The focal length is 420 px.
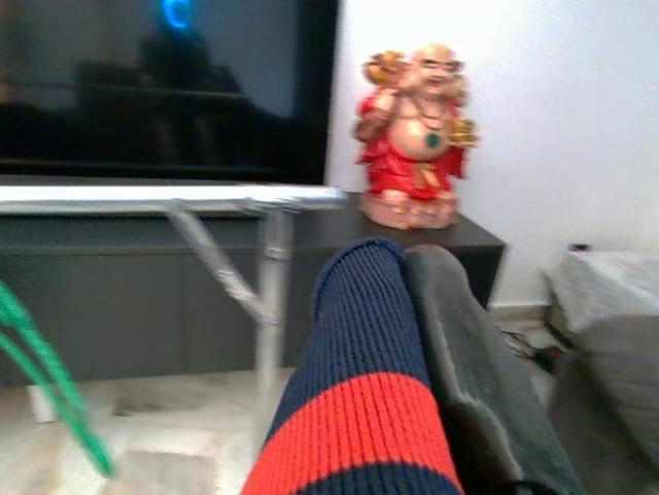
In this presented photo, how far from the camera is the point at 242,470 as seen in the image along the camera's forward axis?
1026mm

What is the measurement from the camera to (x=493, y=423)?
2.57 inches

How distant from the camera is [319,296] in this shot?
8.5cm

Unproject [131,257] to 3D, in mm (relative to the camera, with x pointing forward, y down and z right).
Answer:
(854, 28, -407)

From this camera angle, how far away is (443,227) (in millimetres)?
1096

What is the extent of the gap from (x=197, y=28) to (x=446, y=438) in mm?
1073

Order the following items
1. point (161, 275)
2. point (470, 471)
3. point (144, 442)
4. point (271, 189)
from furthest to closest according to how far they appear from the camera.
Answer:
1. point (144, 442)
2. point (161, 275)
3. point (271, 189)
4. point (470, 471)

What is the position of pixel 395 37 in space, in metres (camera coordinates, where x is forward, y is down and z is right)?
(1.132, -0.564, 0.185)

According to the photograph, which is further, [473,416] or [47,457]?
[47,457]

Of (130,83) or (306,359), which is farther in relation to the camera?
(130,83)

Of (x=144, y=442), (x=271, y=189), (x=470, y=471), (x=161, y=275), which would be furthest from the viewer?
(x=144, y=442)

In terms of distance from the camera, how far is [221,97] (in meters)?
1.023

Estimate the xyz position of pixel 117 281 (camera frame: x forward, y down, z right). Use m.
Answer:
(0.871, 0.078, -0.443)

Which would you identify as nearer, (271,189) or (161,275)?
(271,189)

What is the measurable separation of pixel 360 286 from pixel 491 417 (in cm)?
3.0

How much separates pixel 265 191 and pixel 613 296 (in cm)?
133.5

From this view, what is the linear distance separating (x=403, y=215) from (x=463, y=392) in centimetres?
99.8

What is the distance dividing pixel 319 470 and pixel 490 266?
1.063 metres

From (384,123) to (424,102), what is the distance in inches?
4.58

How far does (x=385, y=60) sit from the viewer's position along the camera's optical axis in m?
1.024

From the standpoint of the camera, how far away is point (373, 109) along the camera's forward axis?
3.248 ft

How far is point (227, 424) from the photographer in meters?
1.146

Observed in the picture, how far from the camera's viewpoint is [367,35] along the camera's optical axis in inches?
43.93
